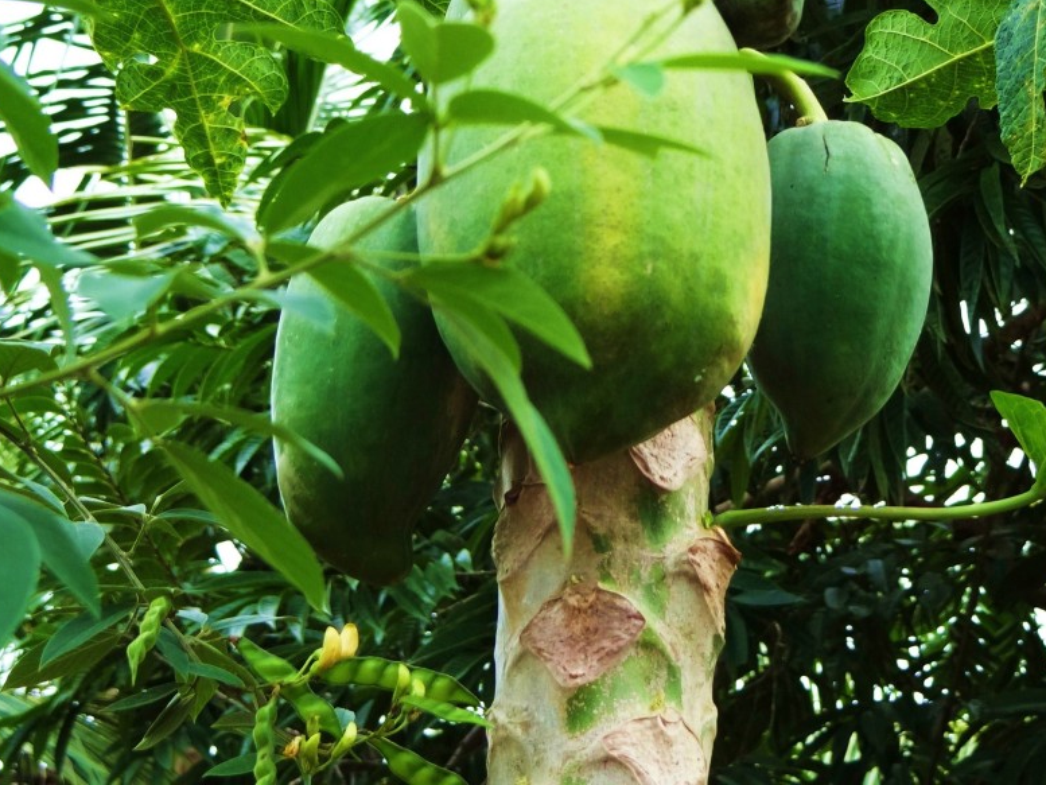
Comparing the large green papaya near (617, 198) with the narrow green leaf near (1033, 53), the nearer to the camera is the large green papaya.
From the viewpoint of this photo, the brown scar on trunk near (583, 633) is 121 cm away.
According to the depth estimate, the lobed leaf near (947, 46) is 154 cm from the camera.
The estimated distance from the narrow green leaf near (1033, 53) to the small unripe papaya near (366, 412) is 43 cm.
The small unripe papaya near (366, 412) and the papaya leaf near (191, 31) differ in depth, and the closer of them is the small unripe papaya.
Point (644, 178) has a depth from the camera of 111 cm.
